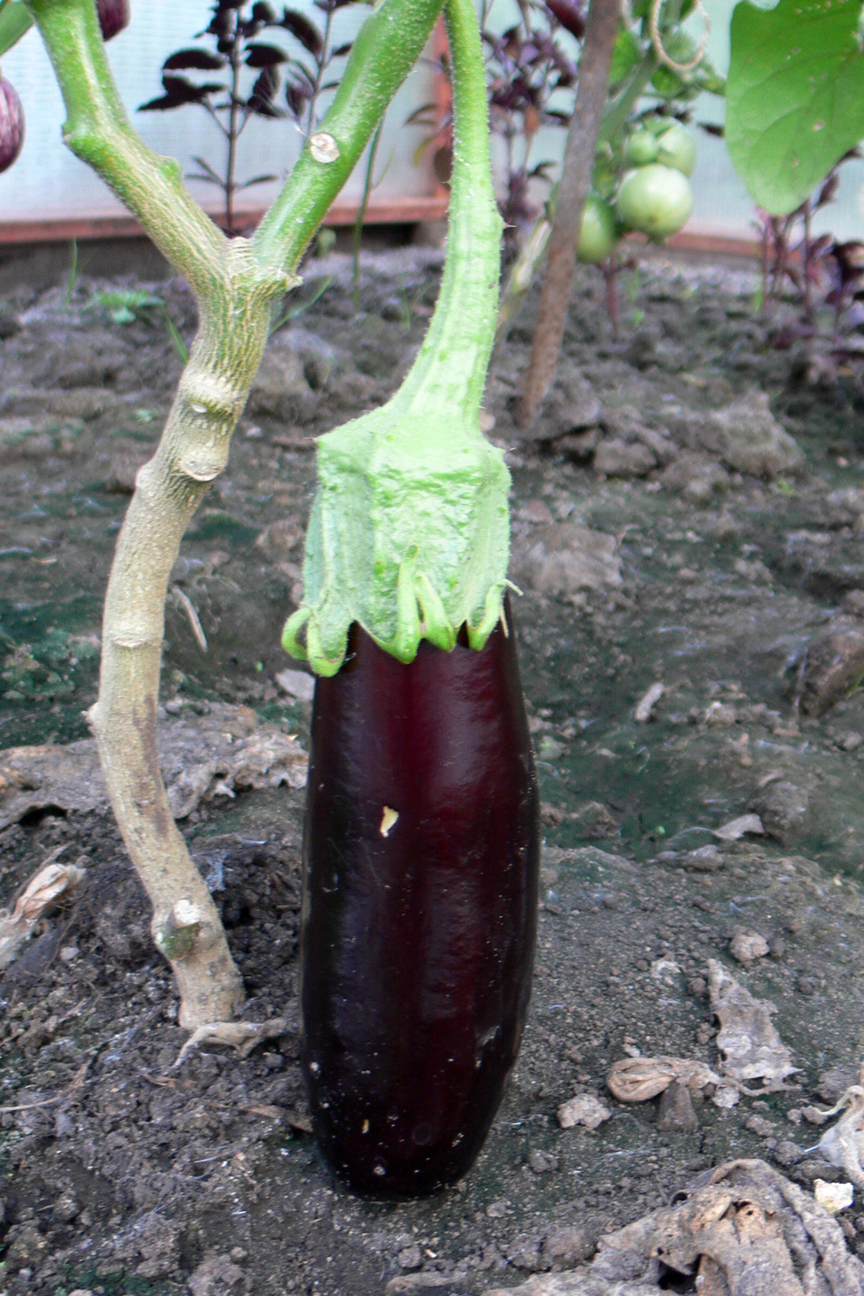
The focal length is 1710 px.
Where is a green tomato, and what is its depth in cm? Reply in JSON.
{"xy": [654, 200], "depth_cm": 108.9}
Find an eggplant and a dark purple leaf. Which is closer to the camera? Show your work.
Eggplant: at (415, 910), depth ≈ 46.6 cm
Dark purple leaf: at (180, 94), depth ≈ 128.2 cm
Depths: 46.6 < 128.2
Closer to the camera: eggplant
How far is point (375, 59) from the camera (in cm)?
42.3
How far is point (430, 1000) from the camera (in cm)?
47.4
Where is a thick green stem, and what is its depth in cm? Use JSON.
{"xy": [147, 629], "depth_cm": 48.1}
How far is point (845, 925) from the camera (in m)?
0.630
